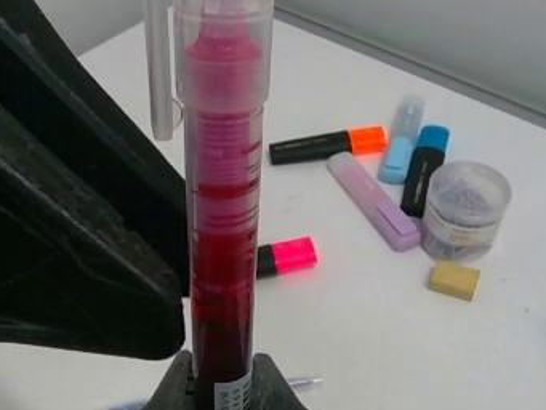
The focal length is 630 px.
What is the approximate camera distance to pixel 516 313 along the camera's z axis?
0.459m

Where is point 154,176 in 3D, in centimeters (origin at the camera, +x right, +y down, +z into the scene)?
(-1.9, -0.4, 9.9)

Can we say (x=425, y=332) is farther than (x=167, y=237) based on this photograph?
Yes

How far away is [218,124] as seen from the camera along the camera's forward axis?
0.243 feet

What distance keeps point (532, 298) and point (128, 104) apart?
1.413 ft

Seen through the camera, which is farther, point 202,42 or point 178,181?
point 178,181

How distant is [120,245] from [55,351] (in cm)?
39.8

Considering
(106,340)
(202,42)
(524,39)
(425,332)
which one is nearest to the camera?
(202,42)

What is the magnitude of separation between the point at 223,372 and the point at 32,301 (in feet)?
0.103

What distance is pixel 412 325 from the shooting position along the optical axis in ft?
1.488

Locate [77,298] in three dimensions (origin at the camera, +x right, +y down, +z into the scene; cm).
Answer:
(-2.8, 1.3, 8.8)

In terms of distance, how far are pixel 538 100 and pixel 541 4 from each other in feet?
0.319

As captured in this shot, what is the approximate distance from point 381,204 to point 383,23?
0.331 metres

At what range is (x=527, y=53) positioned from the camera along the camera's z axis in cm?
67.2

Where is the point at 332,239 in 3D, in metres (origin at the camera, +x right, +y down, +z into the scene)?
(0.048, 0.029, 0.517)

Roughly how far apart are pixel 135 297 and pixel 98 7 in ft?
2.730

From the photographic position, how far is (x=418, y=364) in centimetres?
43.0

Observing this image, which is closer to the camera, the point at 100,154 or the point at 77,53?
the point at 100,154

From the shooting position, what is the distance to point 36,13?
105 mm

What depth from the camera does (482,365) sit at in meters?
0.427

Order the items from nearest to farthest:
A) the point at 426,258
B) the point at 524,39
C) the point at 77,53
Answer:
the point at 426,258 < the point at 524,39 < the point at 77,53

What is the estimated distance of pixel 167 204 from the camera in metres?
0.099

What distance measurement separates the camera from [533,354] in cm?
43.3
